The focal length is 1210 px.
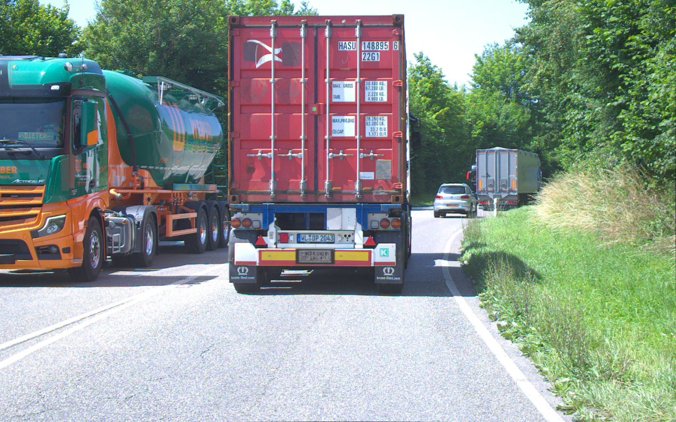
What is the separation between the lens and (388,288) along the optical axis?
1612 cm

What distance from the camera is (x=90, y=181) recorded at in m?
18.7

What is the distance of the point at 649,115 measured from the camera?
22053mm

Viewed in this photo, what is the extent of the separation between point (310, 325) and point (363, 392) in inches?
164

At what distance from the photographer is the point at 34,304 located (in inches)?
602

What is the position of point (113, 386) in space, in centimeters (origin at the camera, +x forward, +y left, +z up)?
(909, 167, -134)

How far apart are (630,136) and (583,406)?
52.8 ft

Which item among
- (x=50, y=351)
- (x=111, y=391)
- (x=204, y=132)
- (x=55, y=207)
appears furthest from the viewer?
(x=204, y=132)

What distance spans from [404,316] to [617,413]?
629 cm

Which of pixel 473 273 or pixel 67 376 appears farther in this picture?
pixel 473 273

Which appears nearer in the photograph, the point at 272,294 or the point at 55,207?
the point at 272,294

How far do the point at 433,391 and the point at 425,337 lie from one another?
3067 millimetres

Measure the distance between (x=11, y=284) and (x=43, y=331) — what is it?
646 centimetres

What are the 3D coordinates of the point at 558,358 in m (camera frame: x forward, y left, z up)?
(9.79, -1.81, -1.22)

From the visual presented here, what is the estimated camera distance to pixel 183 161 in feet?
83.0

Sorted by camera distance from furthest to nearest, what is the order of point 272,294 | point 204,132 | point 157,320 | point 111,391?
point 204,132, point 272,294, point 157,320, point 111,391

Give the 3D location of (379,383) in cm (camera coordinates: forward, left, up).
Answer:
(919, -33, -134)

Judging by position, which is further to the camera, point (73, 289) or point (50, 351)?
point (73, 289)

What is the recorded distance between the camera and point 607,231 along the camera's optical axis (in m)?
25.8

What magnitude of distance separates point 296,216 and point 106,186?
392 centimetres

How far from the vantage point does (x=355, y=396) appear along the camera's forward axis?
853 cm

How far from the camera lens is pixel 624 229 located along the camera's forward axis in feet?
73.0

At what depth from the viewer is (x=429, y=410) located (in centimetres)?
812
